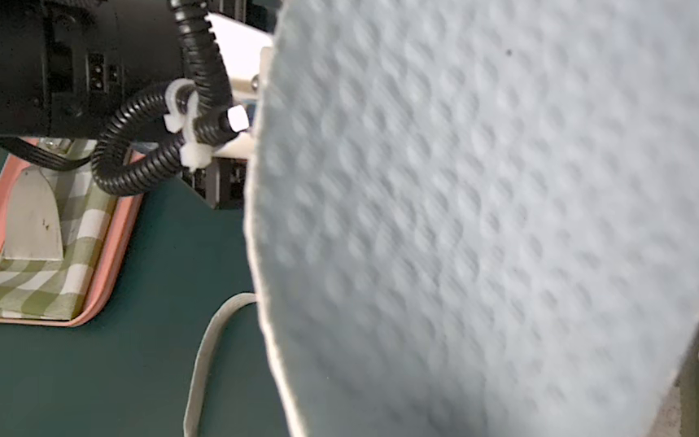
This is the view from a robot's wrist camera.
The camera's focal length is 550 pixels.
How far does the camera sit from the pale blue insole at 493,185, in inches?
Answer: 2.9
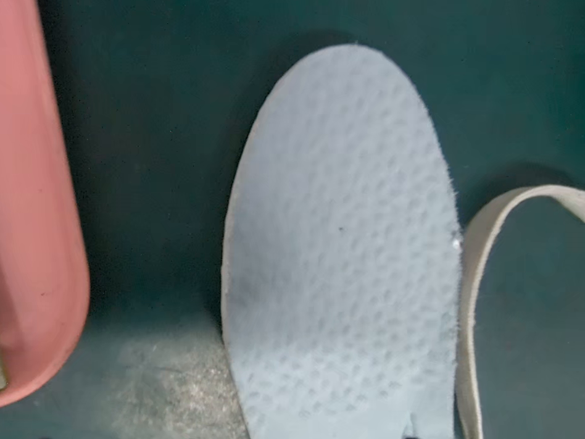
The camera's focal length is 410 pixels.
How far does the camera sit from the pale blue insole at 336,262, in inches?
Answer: 5.4
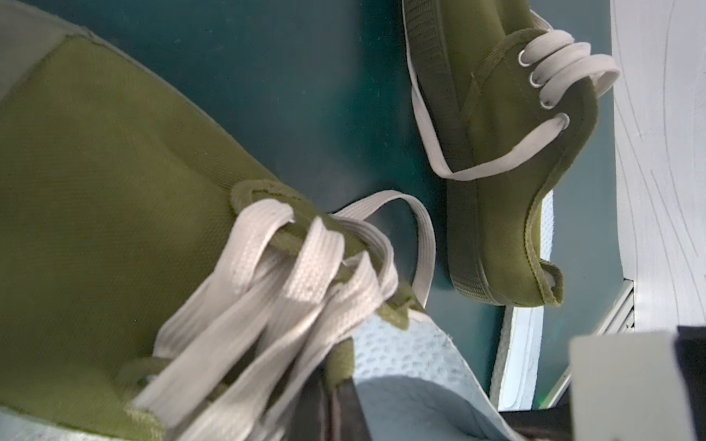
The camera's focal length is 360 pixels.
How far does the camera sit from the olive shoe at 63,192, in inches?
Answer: 3.7
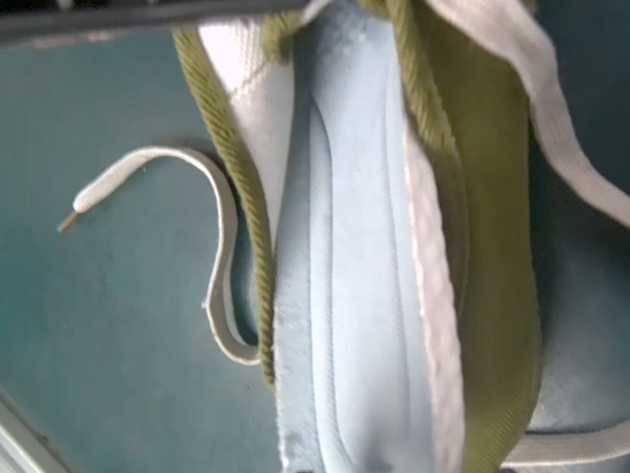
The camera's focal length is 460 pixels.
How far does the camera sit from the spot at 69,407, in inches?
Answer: 11.6
